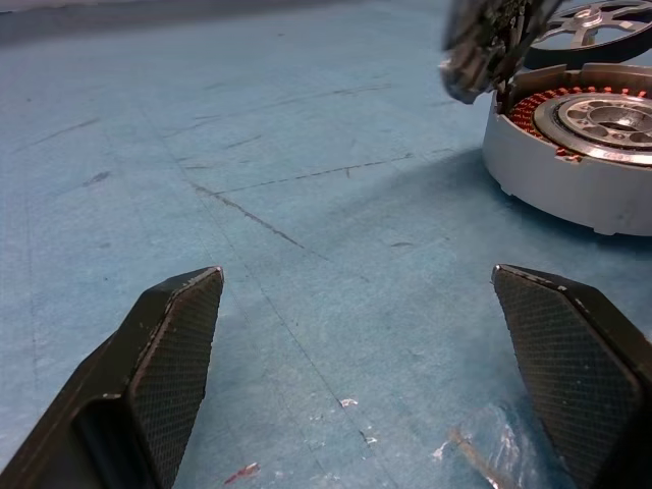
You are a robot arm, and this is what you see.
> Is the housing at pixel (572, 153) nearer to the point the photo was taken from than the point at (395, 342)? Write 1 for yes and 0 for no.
0
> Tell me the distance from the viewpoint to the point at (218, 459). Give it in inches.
approximately 3.6 inches
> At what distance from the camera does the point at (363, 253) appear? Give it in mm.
approximately 144 millimetres
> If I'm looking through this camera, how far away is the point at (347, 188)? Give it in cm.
approximately 17.5 centimetres
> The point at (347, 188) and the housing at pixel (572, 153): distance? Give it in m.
approximately 0.085 metres
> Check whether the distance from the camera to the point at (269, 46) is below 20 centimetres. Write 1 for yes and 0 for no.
0
